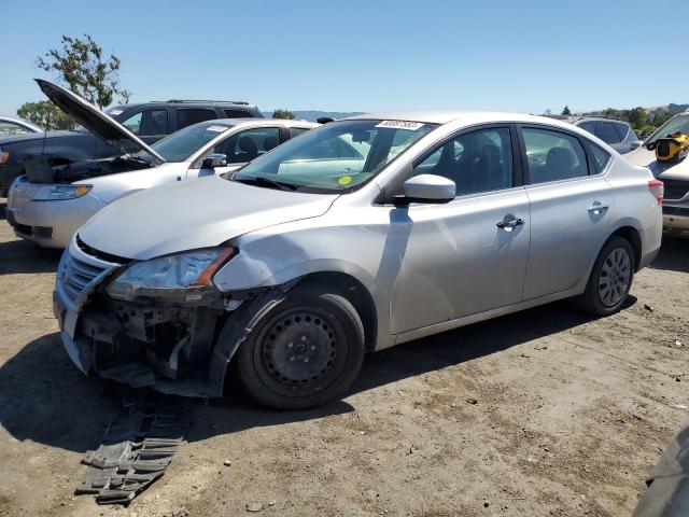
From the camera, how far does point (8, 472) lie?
108 inches

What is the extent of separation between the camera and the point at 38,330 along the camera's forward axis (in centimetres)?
449

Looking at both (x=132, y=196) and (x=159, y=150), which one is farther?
(x=159, y=150)

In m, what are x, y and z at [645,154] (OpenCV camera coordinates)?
(4.33, -1.49, 8.46)

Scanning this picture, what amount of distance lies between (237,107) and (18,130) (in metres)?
4.50

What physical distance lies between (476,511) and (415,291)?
1399 mm

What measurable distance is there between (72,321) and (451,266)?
2277mm

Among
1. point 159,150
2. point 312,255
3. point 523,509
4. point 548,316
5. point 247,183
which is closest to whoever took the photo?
point 523,509

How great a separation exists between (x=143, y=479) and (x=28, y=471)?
571 millimetres

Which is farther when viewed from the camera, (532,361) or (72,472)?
(532,361)

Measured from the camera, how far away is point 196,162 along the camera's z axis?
6.58m

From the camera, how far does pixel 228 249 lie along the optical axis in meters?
3.10

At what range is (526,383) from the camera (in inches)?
153

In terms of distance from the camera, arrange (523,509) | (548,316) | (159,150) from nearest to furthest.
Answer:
(523,509) → (548,316) → (159,150)

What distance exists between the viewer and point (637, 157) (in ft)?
27.7

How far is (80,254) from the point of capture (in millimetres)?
3408

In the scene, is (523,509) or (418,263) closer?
(523,509)

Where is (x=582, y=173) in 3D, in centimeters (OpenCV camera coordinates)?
(194, -69, 479)

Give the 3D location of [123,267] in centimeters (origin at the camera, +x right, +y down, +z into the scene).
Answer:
(-117, 5, 310)

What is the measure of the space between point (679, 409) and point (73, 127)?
9.51 m

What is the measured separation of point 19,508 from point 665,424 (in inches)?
134

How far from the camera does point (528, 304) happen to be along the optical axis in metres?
4.42

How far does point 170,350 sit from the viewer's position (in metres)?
3.21
